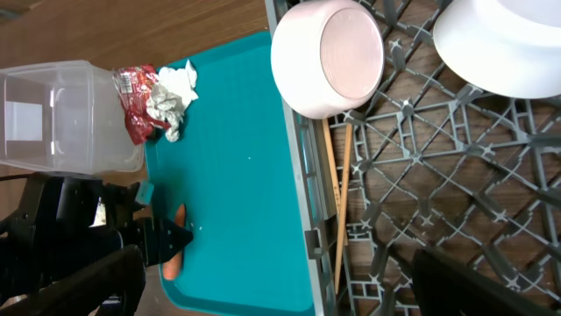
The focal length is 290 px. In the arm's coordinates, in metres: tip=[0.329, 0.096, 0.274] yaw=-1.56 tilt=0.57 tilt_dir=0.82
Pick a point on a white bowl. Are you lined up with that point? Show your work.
White bowl: at (328, 43)
Going straight down, the gripper lands at: (374, 175)
Gap right in the picture ≈ -0.026 m
Gap up in the picture ≈ 0.123 m
Picture right, in the arm's axes = (cos(yaw), sin(yaw)) = (cos(-1.56), sin(-1.56)) = (0.011, -1.000)
Picture up, in the arm's axes = (-sin(yaw), cos(yaw)) = (1.000, 0.011)
Move = gap right · picture right + gap up · picture up = -0.026 · (0.011, -1.000) + 0.123 · (1.000, 0.011) = (0.123, 0.027) m
Target = tip + move = (0.329, 0.096) + (0.123, 0.027) = (0.452, 0.123) m
Length of the move = √(0.123² + 0.027²) = 0.126 m
Lined up (within 0.02 m)? 0.126 ≥ 0.02, so no
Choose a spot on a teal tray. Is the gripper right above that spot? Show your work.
Teal tray: at (221, 171)
Going straight down, the gripper lands at: (374, 175)
Gap right in the picture ≈ -0.230 m
Gap up in the picture ≈ -0.007 m
Picture right, in the arm's axes = (cos(yaw), sin(yaw)) = (cos(-1.56), sin(-1.56)) = (0.011, -1.000)
Picture up, in the arm's axes = (-sin(yaw), cos(yaw)) = (1.000, 0.011)
Move = gap right · picture right + gap up · picture up = -0.230 · (0.011, -1.000) + (-0.007) · (1.000, 0.011) = (-0.010, 0.230) m
Target = tip + move = (0.329, 0.096) + (-0.010, 0.230) = (0.319, 0.326) m
Length of the move = √((-0.010)² + 0.230²) = 0.230 m
Lined up (within 0.02 m)? 0.230 ≥ 0.02, so no
